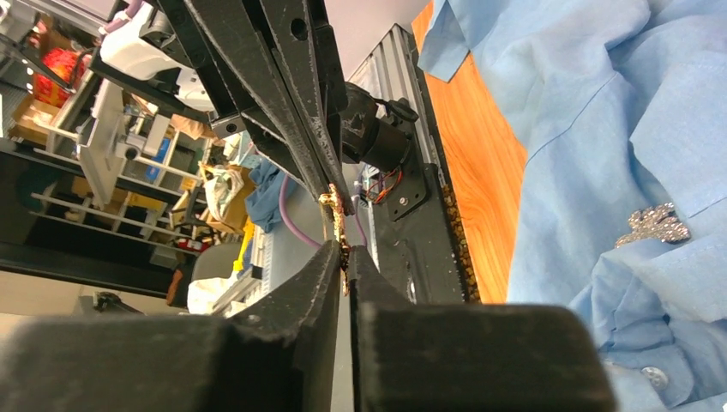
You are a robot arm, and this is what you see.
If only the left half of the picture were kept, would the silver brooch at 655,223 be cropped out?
Yes.
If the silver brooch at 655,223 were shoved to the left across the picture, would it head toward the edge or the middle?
The middle.
